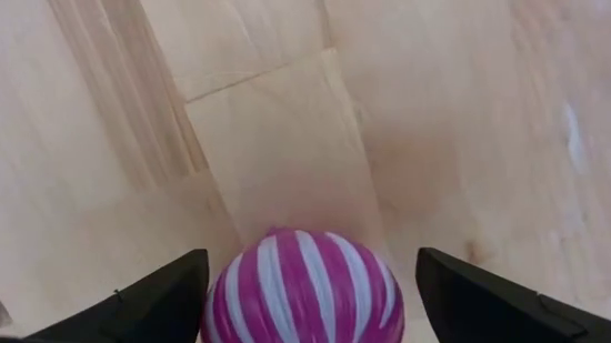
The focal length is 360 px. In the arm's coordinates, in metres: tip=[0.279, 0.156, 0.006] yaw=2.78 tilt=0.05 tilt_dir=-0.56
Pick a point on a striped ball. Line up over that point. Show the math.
Striped ball: pixel (303, 321)
Where the gripper would land: (311, 262)
Error right in the image ≈ -0.002 m
Error up in the image ≈ 0.003 m
Image right, in the arm's axes = (cos(yaw), sin(yaw)) = (cos(2.78), sin(2.78)) = (-0.935, 0.354)
Image up, in the arm's axes = (-sin(yaw), cos(yaw)) = (-0.354, -0.935)
Move = error right × image right + error up × image up = -0.002 × (-0.935, 0.354) + 0.003 × (-0.354, -0.935) = (0.001, -0.004) m
Goal = tip + move = (0.279, 0.156) + (0.001, -0.004) = (0.280, 0.152) m
Distance to move = √(0.001² + (-0.004)²) = 0.004 m
Already lined up (within 0.02 m)? 0.004 < 0.02, so yes
